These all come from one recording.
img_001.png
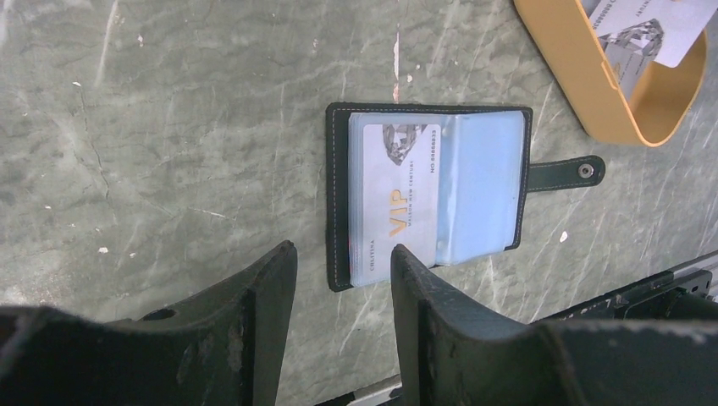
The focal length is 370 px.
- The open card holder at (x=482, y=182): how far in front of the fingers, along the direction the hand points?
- Something like 0.081 m.
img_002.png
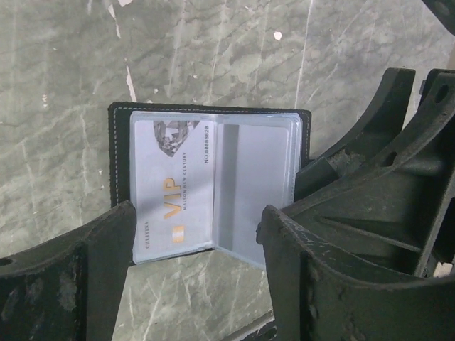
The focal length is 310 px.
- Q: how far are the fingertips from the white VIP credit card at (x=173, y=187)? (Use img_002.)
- The fingertips are 0.053 m from the white VIP credit card at (x=173, y=187).
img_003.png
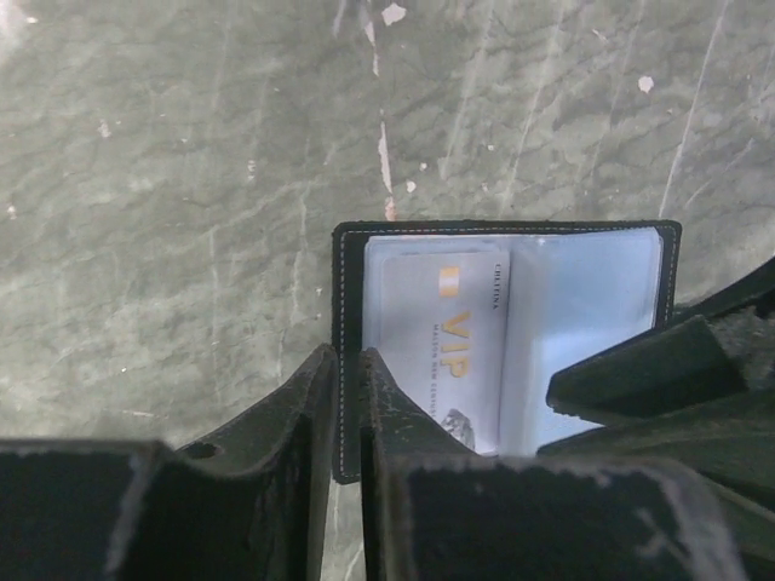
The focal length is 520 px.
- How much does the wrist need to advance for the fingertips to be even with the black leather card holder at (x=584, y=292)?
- Still 0.057 m.
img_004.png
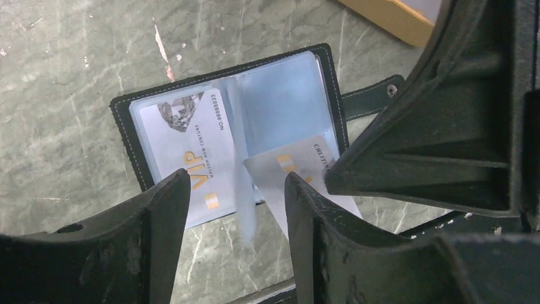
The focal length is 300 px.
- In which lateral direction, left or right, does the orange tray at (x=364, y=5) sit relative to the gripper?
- Right, I think.
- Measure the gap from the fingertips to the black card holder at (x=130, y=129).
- 0.090 m, roughly.
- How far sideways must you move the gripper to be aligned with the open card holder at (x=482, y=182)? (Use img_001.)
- For the open card holder at (x=482, y=182): 0.086 m to the right.
